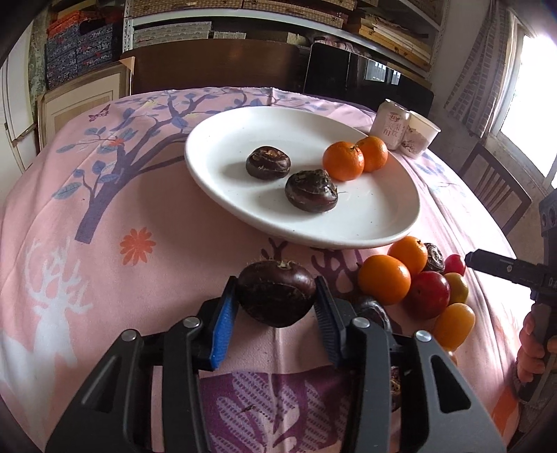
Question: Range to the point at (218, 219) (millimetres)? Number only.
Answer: 170

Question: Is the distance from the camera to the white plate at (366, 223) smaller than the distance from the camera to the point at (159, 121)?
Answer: Yes.

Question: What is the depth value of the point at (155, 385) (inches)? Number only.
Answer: 3.3

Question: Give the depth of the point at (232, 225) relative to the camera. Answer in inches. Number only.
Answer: 6.7

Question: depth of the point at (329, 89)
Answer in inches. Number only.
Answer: 36.2

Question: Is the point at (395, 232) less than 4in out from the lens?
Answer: No.

